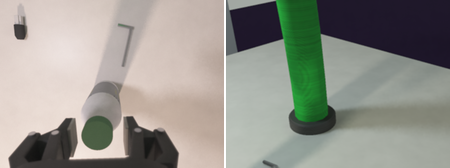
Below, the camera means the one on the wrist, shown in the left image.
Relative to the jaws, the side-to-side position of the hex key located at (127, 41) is 4.2 cm right.
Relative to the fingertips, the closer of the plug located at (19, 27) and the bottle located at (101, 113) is the bottle.
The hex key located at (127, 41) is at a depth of 27.3 cm.
